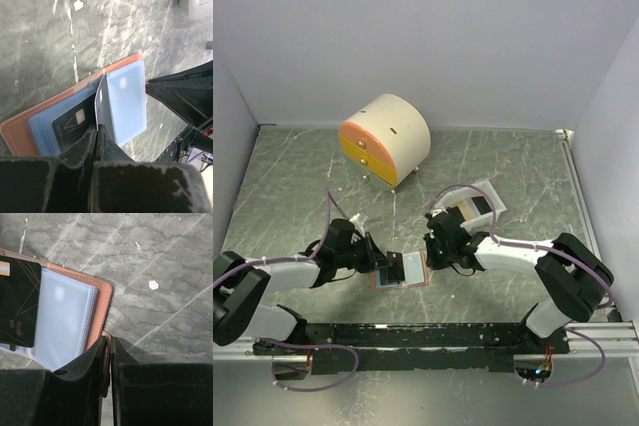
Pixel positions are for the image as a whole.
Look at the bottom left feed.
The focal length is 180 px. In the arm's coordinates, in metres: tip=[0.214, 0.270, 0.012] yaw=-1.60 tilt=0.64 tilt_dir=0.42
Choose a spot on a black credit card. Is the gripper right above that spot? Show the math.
Black credit card: at (6, 302)
Going straight down, the gripper lands at: (112, 336)
Gap right in the picture ≈ -0.091 m
Gap up in the picture ≈ 0.028 m
Picture right, in the arm's axes = (cos(yaw), sin(yaw)) = (cos(-1.60), sin(-1.60)) = (-0.029, -1.000)
Picture up, in the arm's axes = (-sin(yaw), cos(yaw)) = (1.000, -0.029)
Move = gap right * picture right + gap up * picture up = -0.091 * (-0.029, -1.000) + 0.028 * (1.000, -0.029) = (0.031, 0.090) m
New position = tip + move = (0.214, 0.270) + (0.031, 0.090) = (0.245, 0.360) m
Length of the move = sqrt(0.031^2 + 0.090^2) = 0.095 m
Lined up (within 0.02 m)? 0.095 >= 0.02, so no
